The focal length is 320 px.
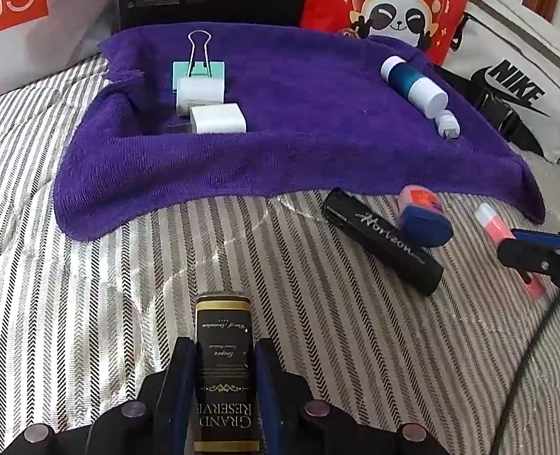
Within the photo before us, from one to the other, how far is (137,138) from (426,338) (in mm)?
174

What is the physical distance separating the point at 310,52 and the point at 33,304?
335mm

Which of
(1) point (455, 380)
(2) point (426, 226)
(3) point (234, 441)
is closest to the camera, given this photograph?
(3) point (234, 441)

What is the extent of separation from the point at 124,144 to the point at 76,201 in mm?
37

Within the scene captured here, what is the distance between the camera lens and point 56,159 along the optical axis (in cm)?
17.3

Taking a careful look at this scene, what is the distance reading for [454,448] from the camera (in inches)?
4.42

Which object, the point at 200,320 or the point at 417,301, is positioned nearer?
the point at 200,320

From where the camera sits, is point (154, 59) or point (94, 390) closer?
point (94, 390)

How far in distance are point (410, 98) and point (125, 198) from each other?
0.947 ft

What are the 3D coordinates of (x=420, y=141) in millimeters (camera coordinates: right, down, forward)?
(126, -78, 260)

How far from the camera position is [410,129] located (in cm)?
26.8

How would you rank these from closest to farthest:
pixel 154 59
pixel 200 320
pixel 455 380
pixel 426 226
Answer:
pixel 200 320
pixel 455 380
pixel 426 226
pixel 154 59

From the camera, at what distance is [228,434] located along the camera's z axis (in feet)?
0.30

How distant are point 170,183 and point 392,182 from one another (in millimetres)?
135

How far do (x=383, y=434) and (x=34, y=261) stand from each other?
0.17m

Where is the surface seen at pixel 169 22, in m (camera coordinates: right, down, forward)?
(-0.108, -0.231, 0.288)

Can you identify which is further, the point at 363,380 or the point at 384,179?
the point at 384,179

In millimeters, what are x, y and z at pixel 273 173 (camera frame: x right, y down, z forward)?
(-3, -29, 172)

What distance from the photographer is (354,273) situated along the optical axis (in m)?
0.16

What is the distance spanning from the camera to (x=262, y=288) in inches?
5.77

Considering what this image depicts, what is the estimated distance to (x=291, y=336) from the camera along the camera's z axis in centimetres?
13.5

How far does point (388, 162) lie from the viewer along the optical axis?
0.18 metres

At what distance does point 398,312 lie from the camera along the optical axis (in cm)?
15.4
